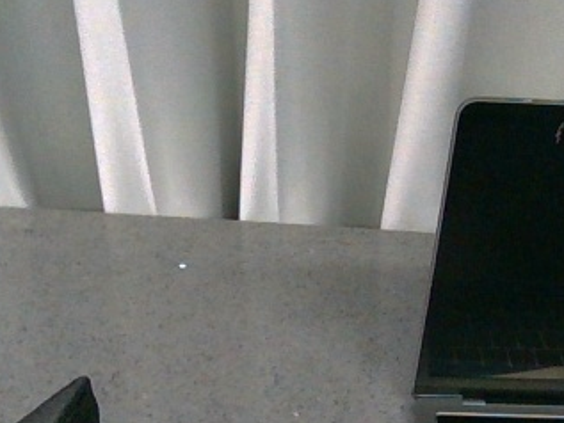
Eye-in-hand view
Q1. camera to the point at 118,356 distance pls
Answer in a sentence.
A1. The distance from the camera to the point at 118,356 is 0.494 meters.

Q2. Ranking the point at 107,191 and the point at 449,89 by distance from the camera, which comes out farther? Answer in a sentence.
A2. Of the point at 107,191 and the point at 449,89, the camera is farther from the point at 107,191.

Q3. How far into the scene is the point at 137,98, counting from the camera? Answer in a sentence.
A3. From the viewpoint of this photo, the point at 137,98 is 0.593 meters away.

Q4. Please compute the straight-line distance between the point at 214,39 and the point at 137,98. Answer in a sentence.
A4. The distance from the point at 214,39 to the point at 137,98 is 0.080 meters.

